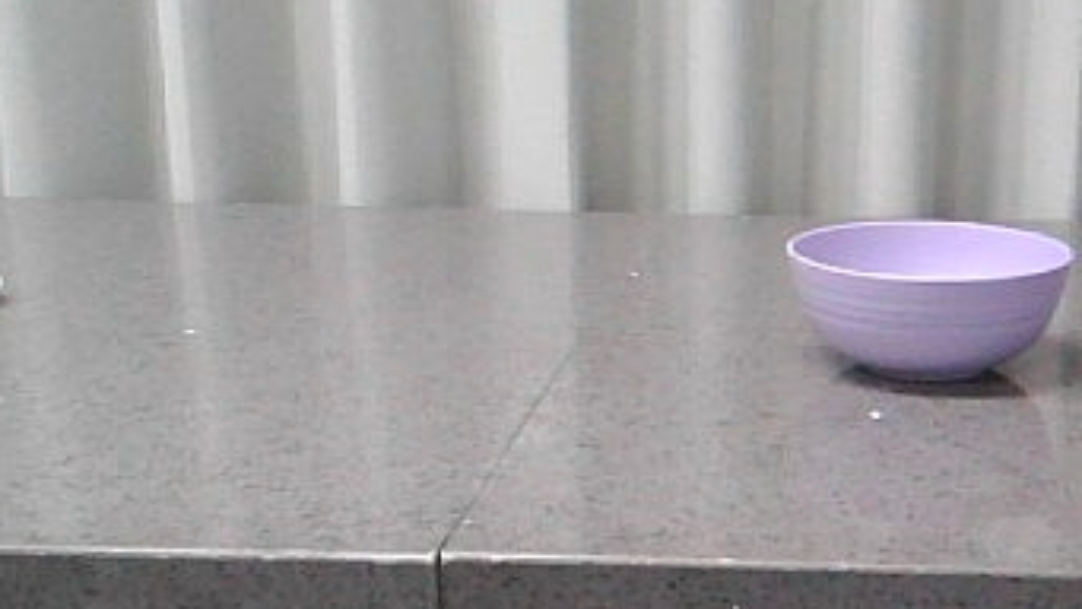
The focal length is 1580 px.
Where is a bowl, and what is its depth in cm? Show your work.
Pixel: (928, 299)
Edges: (801, 299), (1058, 299)
Apparent size = 1058 − 801 = 257 px
Actual size ≈ 11.6 cm
Distance = focal length × actual size / apparent size = 1580 × 11.6 / 257 = 71.3 cm
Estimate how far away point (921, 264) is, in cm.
80.4
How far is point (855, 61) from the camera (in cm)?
112.9
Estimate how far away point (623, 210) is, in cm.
117.1
